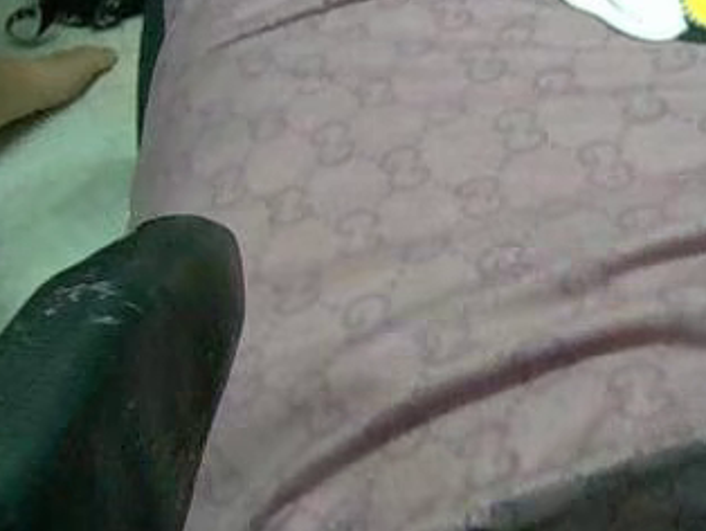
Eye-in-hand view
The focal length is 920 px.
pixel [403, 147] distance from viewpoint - 25cm
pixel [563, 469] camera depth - 18cm
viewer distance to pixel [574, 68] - 25cm
